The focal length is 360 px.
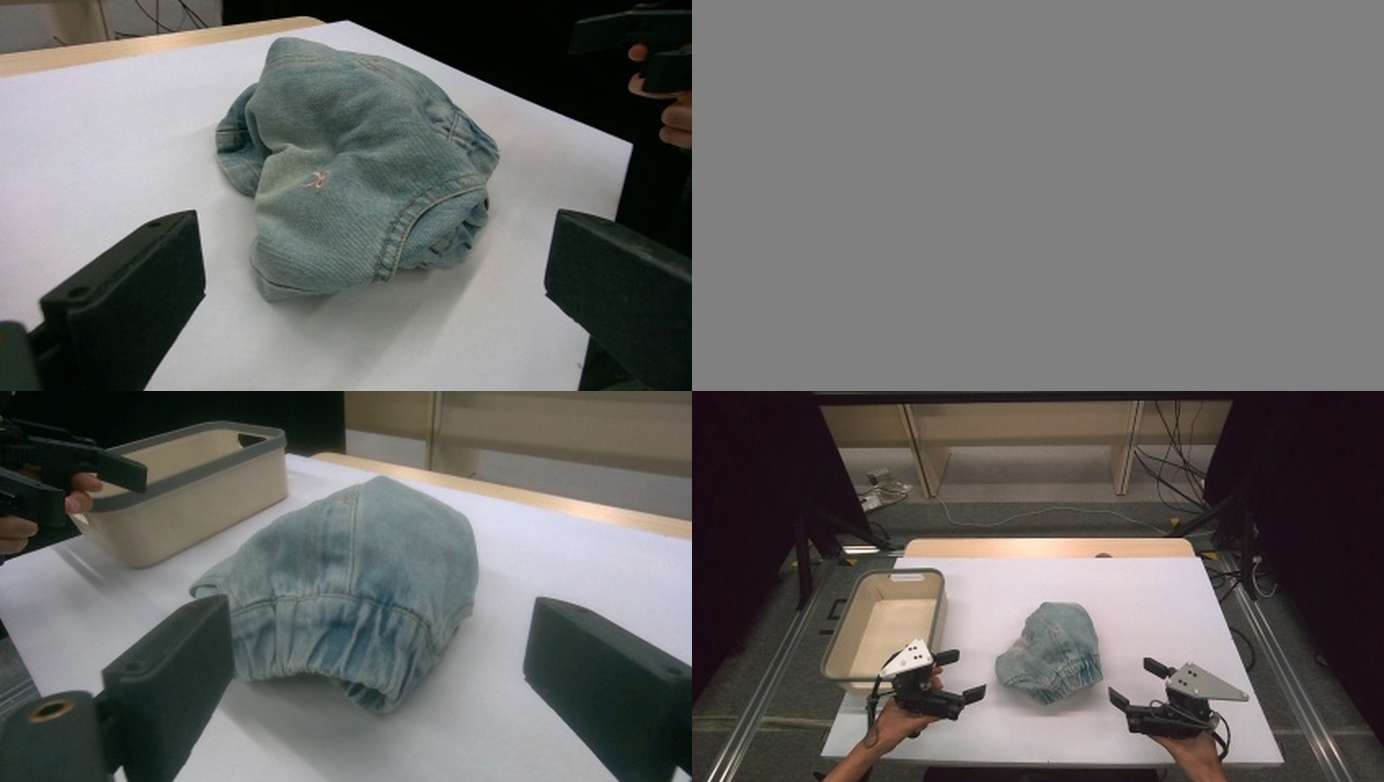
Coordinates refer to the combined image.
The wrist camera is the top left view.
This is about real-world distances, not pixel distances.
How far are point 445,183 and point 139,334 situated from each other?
16.4cm

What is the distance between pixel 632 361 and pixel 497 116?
1.471 feet

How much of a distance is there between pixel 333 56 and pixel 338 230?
12.1cm

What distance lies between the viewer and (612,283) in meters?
0.072

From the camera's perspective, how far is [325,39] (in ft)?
1.869

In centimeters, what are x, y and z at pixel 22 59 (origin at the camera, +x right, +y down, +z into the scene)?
(-37.6, -15.9, 40.9)

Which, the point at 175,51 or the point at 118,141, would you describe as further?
the point at 175,51

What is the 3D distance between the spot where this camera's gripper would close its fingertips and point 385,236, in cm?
7.2

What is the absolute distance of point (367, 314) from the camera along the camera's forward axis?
22.3cm

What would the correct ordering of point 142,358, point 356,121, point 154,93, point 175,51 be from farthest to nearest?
point 175,51, point 154,93, point 356,121, point 142,358

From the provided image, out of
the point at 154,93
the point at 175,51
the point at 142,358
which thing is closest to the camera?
the point at 142,358

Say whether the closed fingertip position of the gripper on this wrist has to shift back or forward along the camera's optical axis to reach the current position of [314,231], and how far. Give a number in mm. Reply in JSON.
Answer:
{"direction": "forward", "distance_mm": 79}

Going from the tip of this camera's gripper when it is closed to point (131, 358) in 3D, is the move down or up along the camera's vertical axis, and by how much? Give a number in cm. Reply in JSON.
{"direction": "down", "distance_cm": 2.3}

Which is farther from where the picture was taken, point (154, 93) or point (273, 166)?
point (154, 93)

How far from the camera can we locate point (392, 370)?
0.198 m

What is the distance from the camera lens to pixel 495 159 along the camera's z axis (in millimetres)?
256

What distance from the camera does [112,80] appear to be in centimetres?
37.5

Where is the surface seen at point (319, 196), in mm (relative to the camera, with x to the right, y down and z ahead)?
(-15, 0, 196)

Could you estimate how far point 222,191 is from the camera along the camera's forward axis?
0.936 ft

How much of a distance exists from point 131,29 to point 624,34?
2022 millimetres

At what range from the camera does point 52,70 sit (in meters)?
0.367

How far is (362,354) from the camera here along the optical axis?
0.666 feet

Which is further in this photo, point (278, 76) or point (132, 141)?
point (132, 141)

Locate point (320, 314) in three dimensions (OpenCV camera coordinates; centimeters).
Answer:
(-1.6, 7.3, 21.8)

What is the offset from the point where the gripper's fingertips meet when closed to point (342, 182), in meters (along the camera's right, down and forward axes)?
(-0.012, -0.015, 0.083)

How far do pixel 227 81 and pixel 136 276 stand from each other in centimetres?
39.2

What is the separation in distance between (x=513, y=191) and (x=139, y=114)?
37.3 cm
